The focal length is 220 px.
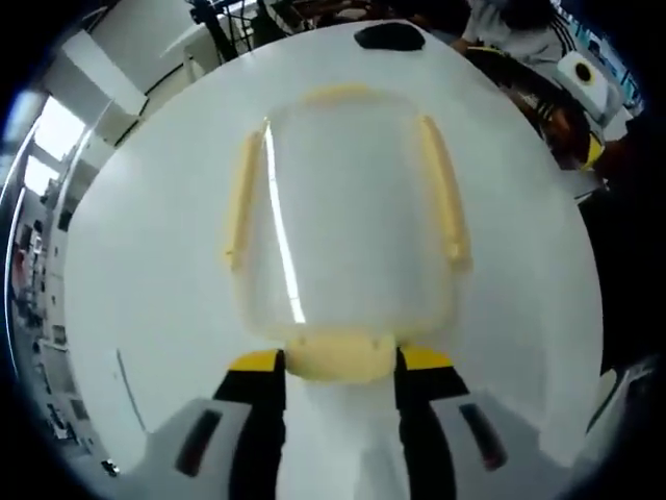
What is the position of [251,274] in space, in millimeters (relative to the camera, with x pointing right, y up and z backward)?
(-60, -17, -145)

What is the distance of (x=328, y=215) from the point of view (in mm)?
146

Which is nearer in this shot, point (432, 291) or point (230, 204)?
point (432, 291)

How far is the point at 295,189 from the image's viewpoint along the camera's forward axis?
15.4cm

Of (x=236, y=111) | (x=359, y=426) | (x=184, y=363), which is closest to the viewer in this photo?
(x=359, y=426)

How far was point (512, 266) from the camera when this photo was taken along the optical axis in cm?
11.9

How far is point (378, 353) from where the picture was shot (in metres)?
0.098

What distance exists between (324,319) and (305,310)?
0.013 metres

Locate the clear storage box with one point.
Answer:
[349, 207]

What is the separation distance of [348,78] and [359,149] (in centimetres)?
11.0

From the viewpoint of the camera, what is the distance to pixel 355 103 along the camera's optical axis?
0.167 m

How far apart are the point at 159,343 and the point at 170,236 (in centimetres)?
10.7

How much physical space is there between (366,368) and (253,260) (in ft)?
0.336

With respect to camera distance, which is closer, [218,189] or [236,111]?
[218,189]

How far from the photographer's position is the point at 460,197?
13.6 centimetres

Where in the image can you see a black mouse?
(388,38)

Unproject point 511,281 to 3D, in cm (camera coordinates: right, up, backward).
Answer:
(12.3, -2.2, -11.7)

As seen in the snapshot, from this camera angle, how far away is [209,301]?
147 millimetres

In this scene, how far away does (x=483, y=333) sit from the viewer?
113 millimetres
